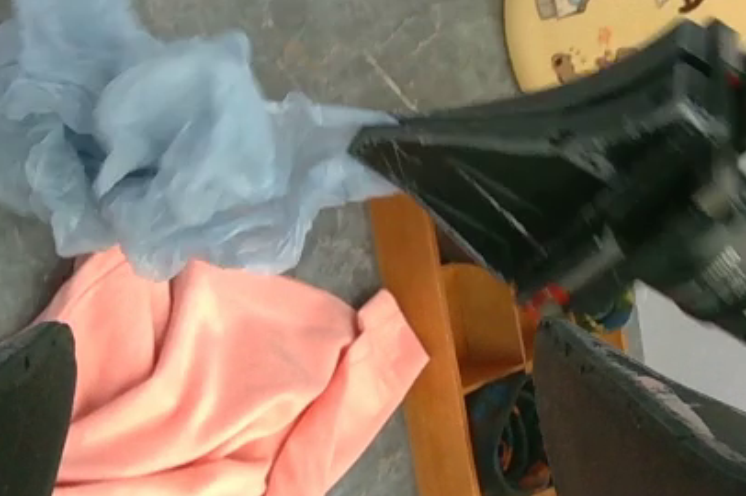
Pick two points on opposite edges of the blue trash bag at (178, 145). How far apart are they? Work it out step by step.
Physical size ≈ 9.6 cm
Edge pixels: (132, 261), (222, 35)
Apparent size = √((222 - 132)² + (261 - 35)²) = 243 px
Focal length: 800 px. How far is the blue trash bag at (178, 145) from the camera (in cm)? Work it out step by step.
Depth = focal length × physical size / apparent size = 800 × 9.6 / 243 = 31.6 cm
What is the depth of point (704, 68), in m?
0.248
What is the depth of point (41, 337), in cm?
13.0
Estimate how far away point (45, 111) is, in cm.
32.5
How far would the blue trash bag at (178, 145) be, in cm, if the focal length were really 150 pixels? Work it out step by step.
Depth = focal length × physical size / apparent size = 150 × 9.6 / 243 = 5.9 cm
